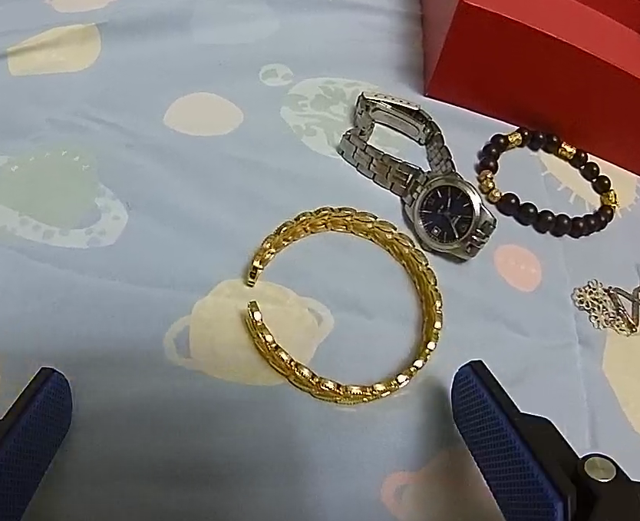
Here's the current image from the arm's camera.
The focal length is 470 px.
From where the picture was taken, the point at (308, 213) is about 150 millimeters away.
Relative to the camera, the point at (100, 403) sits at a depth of 107 millimeters.
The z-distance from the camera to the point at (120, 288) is 125 millimeters.
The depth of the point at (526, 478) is 77 millimeters.
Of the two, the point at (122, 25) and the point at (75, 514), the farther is the point at (122, 25).
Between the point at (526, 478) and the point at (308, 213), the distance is 102 millimeters.
